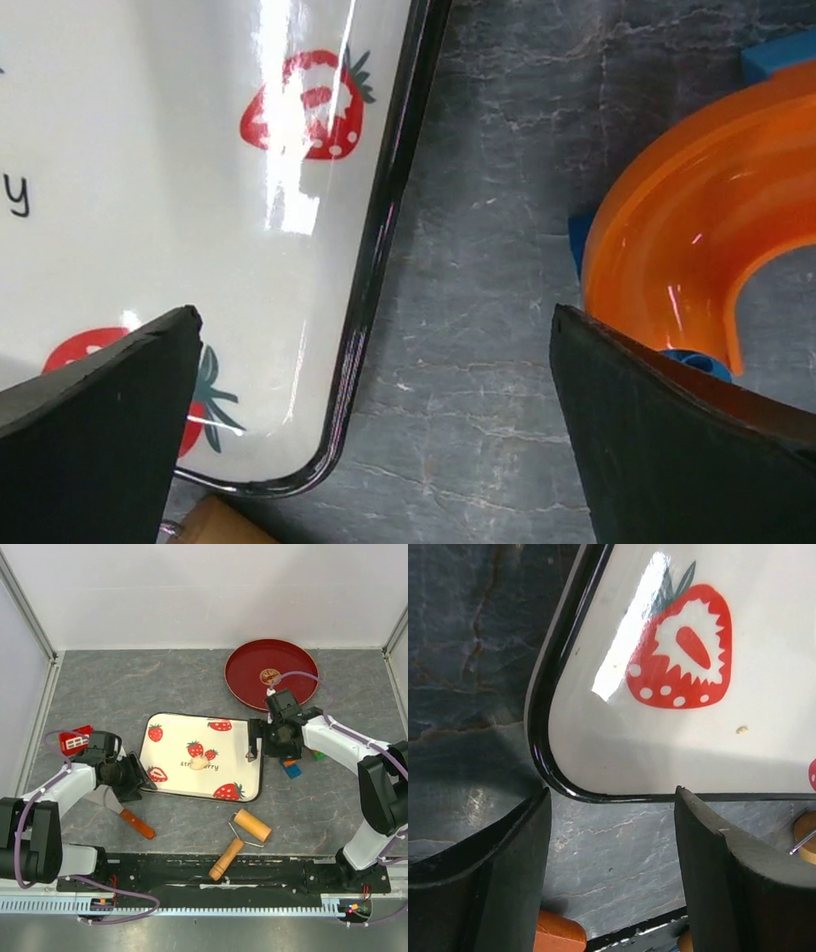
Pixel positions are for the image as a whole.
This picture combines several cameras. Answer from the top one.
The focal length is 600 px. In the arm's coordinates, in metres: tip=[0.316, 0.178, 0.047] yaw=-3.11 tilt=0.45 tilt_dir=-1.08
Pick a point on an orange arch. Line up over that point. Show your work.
Orange arch: at (764, 192)
Where the gripper would land: (403, 245)
Error right in the image: about 0.080 m
Error up in the image: about 0.038 m
Image right, in the arm's axes = (cos(yaw), sin(yaw)) = (cos(-3.11), sin(-3.11)) = (-1.000, -0.032)
Image up, in the arm's axes = (-sin(yaw), cos(yaw)) = (0.032, -1.000)
Move = error right * image right + error up * image up = 0.080 * (-1.000, -0.032) + 0.038 * (0.032, -1.000) = (-0.079, -0.041) m
Goal = tip + move = (0.316, 0.178) + (-0.079, -0.041) = (0.237, 0.137) m
Length of the move = sqrt((-0.079)^2 + (-0.041)^2) = 0.089 m
Lined up already (within 0.02 m)? 0.089 >= 0.02, so no
